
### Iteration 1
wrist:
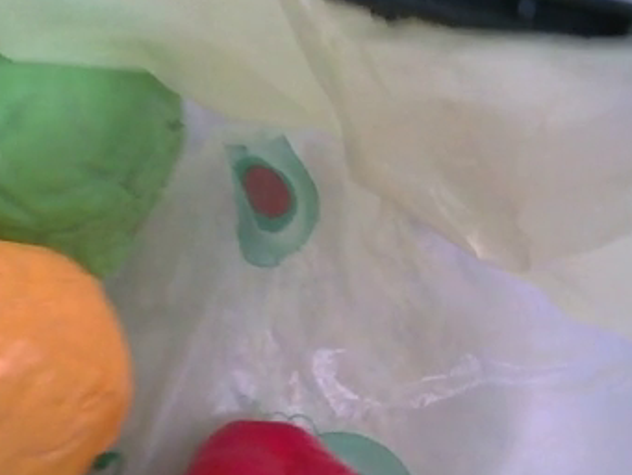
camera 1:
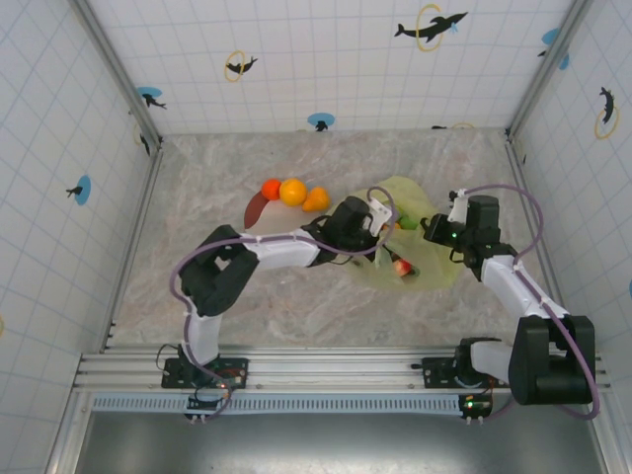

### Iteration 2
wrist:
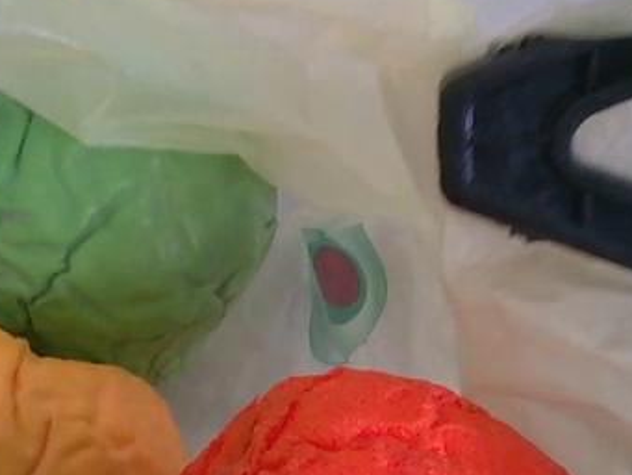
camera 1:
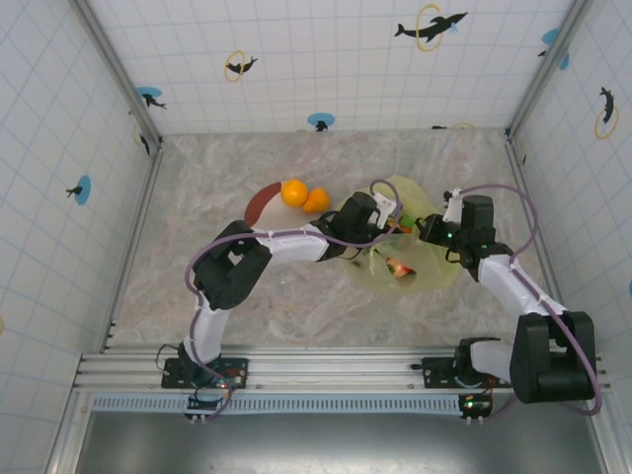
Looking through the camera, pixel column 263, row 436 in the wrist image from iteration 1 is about 6.9 in away.
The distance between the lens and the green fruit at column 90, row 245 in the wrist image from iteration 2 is 5.0 in.
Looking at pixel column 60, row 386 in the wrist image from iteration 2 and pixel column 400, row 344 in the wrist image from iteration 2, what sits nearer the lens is pixel column 60, row 386 in the wrist image from iteration 2.
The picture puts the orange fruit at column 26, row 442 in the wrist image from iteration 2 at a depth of 4.2 in.
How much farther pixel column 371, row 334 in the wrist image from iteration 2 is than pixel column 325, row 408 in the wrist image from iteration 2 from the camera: 4.8 in.
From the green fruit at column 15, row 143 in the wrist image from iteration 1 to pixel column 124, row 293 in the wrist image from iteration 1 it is 2.6 in.
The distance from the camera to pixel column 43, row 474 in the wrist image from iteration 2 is 4.2 in.
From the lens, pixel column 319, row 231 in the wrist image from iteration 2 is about 8.5 in away.
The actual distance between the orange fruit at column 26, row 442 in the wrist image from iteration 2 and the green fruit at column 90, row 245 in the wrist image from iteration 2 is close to 1.4 in.
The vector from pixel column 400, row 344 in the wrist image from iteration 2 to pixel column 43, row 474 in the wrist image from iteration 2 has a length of 4.9 in.
